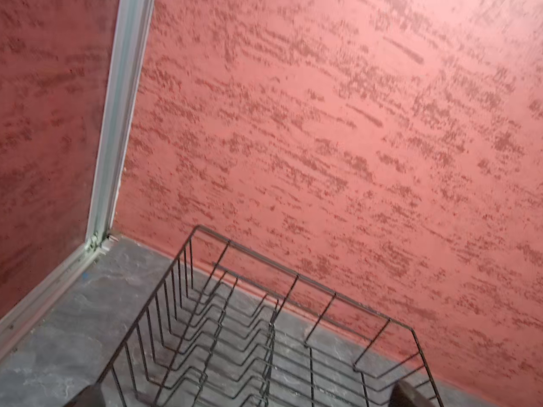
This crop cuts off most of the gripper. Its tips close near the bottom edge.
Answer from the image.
Which way should the end effector shift to line up with the dish rack near (253,372), left or right?
(A) left (B) right
Answer: (B) right
How far forward is the dish rack near (253,372), measured from the fingertips along where the gripper points?
(A) 15 cm (B) 27 cm
Answer: (B) 27 cm
